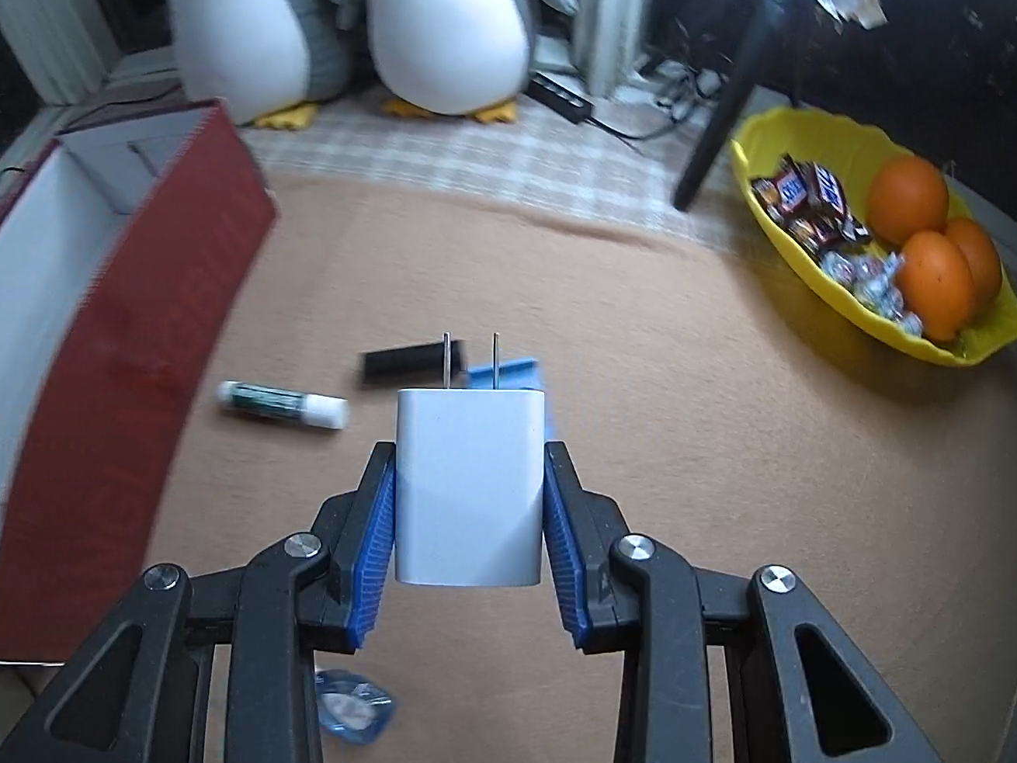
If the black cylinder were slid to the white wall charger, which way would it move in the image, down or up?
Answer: Down
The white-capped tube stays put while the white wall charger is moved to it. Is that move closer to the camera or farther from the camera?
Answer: Farther
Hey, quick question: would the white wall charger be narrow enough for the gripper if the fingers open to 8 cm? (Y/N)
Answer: Y
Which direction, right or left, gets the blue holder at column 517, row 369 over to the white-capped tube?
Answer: Left
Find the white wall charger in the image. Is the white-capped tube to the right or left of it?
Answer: Left
